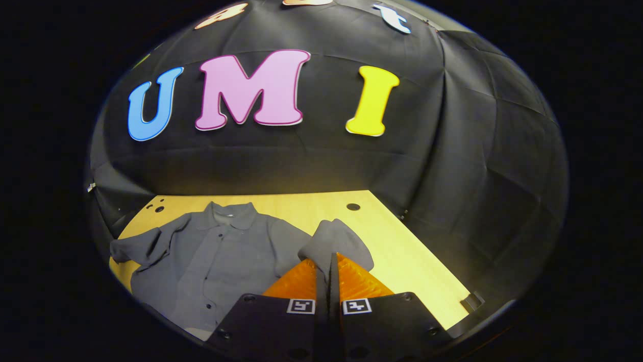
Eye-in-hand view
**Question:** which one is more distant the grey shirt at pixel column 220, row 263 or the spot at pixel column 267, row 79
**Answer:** the spot at pixel column 267, row 79

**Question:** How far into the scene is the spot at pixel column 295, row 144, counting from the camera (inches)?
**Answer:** 21.5 inches

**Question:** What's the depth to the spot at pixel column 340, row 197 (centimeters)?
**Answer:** 67.5 centimeters

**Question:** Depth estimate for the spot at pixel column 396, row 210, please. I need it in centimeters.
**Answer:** 77.6 centimeters

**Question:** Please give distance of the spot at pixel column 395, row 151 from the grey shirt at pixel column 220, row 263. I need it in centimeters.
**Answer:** 76.3 centimeters

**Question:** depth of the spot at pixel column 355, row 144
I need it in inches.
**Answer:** 23.5 inches

